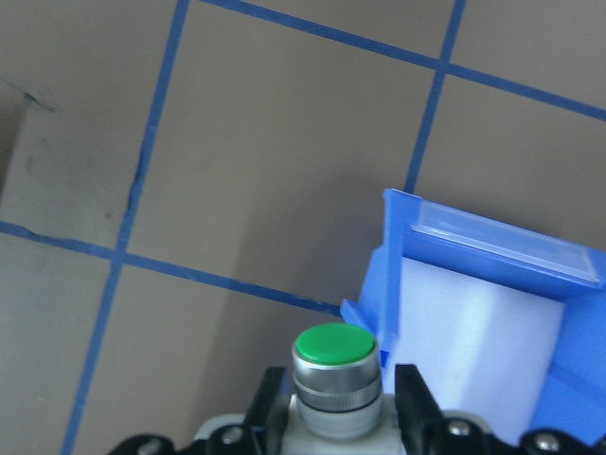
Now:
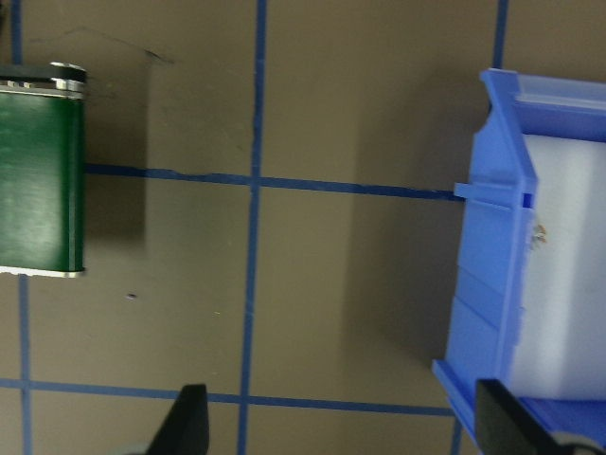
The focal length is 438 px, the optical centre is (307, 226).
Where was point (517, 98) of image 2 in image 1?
[412, 227]
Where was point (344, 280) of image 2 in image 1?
[201, 387]
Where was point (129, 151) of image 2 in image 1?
out of view
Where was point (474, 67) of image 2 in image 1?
[386, 179]
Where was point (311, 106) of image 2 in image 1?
[197, 186]
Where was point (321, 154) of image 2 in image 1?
[200, 240]
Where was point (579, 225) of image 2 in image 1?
[470, 370]
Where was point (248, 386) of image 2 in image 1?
out of view
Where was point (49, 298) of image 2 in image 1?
out of view
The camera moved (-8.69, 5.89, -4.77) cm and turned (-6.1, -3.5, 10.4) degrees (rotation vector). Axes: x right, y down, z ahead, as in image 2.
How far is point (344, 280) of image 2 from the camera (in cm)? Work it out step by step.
Match in image 1: (201, 387)
Lens distortion: small
Corrected for the turn = (201, 387) rotated by (6.1, 3.5, -10.4) degrees = (257, 348)
Disparity in x = 257 − 344 = -87 px
Pixels from centre = 257 − 307 = -50 px
Depth = (focal length × move right − pixels from centre × move ahead) ÷ disparity = (438 × (-8.69) − (-50) × (-4.77)) ÷ (-87) = (-3806.22 − 238.5) ÷ (-87) = -4044.72 ÷ (-87) = 46.5 cm
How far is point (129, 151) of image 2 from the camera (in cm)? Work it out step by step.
Match in image 1: out of view, so can't triangulate
Estimated depth ≈ 44.4 cm
